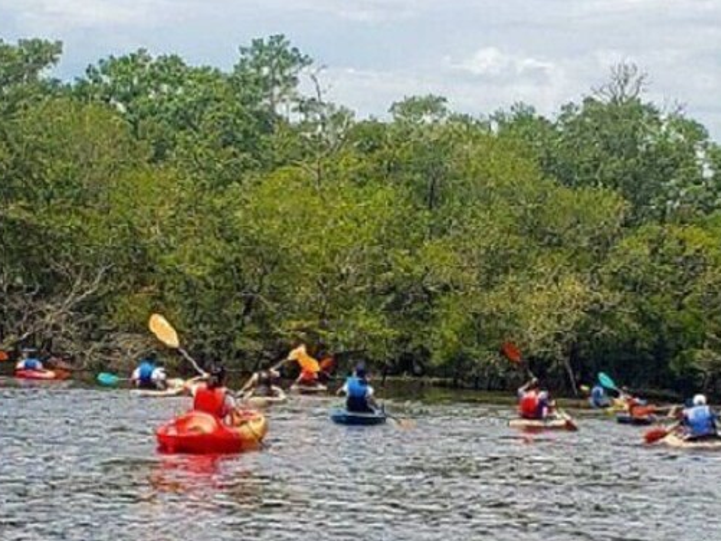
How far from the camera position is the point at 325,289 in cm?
6311

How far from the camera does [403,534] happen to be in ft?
76.1

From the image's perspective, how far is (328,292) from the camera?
63118 mm

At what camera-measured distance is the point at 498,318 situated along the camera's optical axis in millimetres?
62323

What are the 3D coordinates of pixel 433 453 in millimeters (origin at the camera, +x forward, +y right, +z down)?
(35121, 1432, 3586)

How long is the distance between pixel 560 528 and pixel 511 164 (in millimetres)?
53536

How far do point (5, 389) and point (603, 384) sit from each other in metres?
17.6

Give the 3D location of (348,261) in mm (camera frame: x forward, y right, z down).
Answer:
(63510, -409, -331)

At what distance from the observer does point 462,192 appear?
76935mm

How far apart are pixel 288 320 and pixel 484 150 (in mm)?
20943

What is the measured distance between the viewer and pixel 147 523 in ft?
74.4

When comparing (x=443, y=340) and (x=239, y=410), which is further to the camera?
(x=443, y=340)

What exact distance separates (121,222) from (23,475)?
35.8 meters

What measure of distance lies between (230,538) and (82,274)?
1585 inches

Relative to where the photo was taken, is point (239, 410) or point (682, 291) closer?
point (239, 410)

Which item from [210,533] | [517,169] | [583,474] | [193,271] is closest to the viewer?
[210,533]

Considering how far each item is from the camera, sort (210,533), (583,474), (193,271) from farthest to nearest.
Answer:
1. (193,271)
2. (583,474)
3. (210,533)

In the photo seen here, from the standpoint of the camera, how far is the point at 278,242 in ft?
205

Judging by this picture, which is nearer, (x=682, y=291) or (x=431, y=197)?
(x=682, y=291)

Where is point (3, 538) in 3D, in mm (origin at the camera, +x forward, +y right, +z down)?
(20856, -4190, 3155)

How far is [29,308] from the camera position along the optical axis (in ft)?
196

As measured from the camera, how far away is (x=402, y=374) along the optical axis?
220 ft

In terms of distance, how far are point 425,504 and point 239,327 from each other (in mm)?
35546
